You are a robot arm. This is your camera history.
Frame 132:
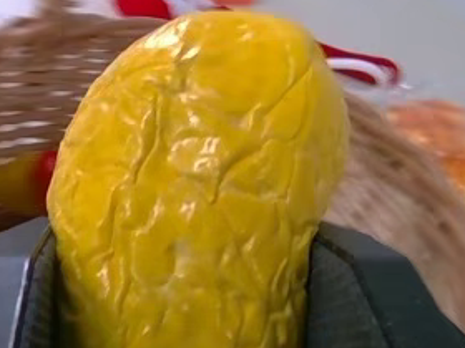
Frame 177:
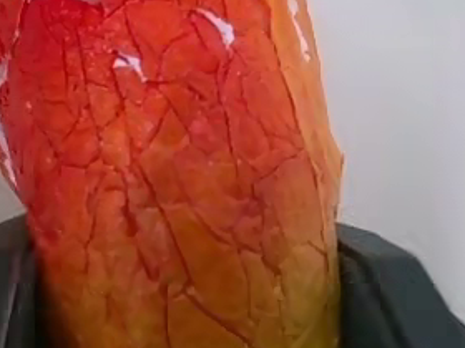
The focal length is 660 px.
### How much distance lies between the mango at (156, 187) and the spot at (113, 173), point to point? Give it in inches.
About 0.2 inches

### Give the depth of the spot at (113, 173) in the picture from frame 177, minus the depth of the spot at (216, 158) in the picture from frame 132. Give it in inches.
-0.9 inches

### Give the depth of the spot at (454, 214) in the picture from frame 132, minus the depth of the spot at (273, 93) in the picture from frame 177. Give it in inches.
6.6 inches

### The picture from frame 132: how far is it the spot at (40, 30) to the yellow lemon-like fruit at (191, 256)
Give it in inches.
About 7.3 inches

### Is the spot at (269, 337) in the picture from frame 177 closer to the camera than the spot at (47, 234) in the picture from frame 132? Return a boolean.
True

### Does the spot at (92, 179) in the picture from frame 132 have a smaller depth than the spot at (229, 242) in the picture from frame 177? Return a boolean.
False

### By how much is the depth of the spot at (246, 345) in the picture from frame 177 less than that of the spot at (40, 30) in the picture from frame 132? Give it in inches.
6.9 inches

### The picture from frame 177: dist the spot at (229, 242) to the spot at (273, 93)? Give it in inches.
About 0.6 inches

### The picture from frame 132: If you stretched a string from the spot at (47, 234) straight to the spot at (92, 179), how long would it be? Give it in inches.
About 0.4 inches

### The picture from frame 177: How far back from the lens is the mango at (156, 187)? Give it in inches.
About 2.5 inches

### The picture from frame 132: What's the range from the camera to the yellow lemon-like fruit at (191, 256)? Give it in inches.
About 3.2 inches

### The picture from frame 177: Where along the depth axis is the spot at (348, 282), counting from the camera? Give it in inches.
About 2.8 inches

